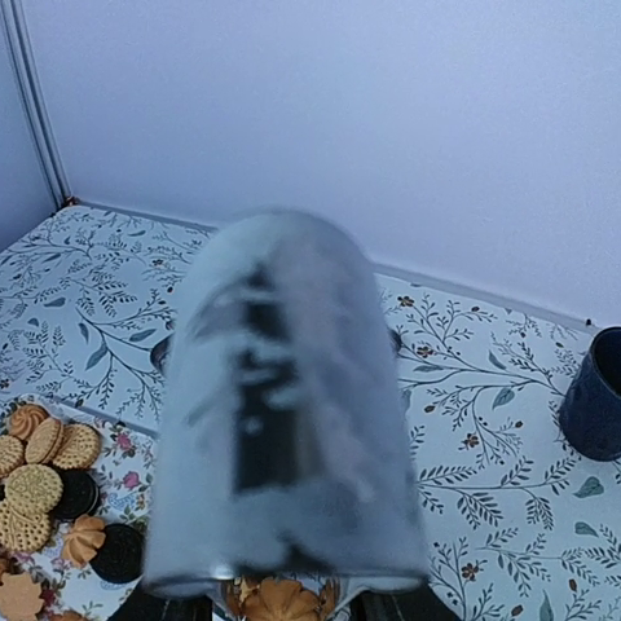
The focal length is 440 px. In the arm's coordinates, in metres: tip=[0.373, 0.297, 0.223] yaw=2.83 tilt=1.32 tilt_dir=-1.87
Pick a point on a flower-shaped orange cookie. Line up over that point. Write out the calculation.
Flower-shaped orange cookie: at (84, 540)
Going straight down, the gripper lands at: (280, 533)
Gap right in the image ≈ -0.150 m
Gap up in the image ≈ 0.062 m
Image right, in the arm's axes = (cos(yaw), sin(yaw)) = (cos(2.83), sin(2.83)) = (-0.952, 0.307)
Image up, in the arm's axes = (-sin(yaw), cos(yaw)) = (-0.307, -0.952)
Move = gap right * image right + gap up * image up = -0.150 * (-0.952, 0.307) + 0.062 * (-0.307, -0.952) = (0.124, -0.105) m
Goal = tip + move = (0.373, 0.297) + (0.124, -0.105) = (0.497, 0.192) m
Length of the move = sqrt(0.124^2 + (-0.105)^2) = 0.162 m
Lined up already (within 0.02 m)? 0.162 >= 0.02, so no
